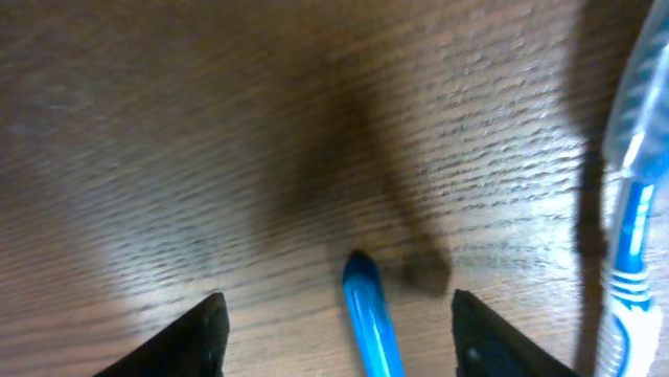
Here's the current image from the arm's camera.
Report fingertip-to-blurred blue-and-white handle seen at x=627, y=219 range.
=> 7.6 centimetres
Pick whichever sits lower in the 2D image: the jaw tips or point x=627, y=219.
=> the jaw tips
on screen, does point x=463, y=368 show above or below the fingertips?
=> below
